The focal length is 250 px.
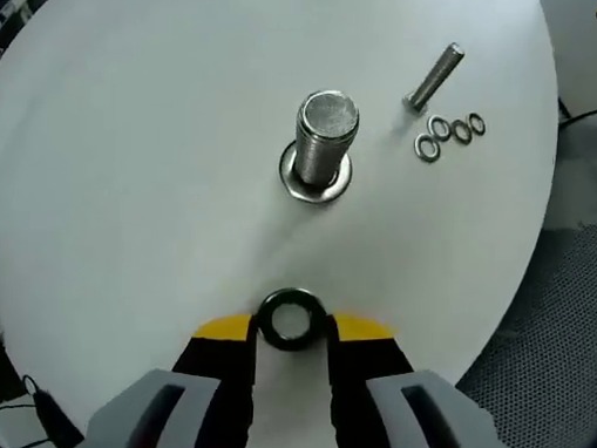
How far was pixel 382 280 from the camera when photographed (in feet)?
0.436

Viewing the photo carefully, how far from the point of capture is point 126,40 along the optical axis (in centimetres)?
14.6

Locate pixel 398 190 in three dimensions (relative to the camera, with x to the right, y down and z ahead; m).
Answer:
(0.059, -0.019, 0.137)

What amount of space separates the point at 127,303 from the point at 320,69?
0.659ft

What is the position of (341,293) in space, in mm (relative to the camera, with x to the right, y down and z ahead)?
(24, 38, 132)

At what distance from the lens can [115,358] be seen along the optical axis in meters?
0.123

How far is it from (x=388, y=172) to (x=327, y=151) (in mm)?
73

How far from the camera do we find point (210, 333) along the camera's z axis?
0.086 metres

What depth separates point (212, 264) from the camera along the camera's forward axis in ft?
0.432

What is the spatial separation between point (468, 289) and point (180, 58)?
0.265m

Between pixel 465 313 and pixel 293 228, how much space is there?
0.129 meters

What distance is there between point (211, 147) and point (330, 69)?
94 millimetres

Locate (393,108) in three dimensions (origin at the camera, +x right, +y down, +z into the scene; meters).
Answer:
(0.063, -0.074, 0.142)

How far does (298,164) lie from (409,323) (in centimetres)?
11.2

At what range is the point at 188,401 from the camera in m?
0.049

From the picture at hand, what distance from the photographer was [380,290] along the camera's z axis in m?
0.133

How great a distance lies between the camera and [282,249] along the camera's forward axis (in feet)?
0.438

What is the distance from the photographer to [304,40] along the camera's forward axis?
146 millimetres
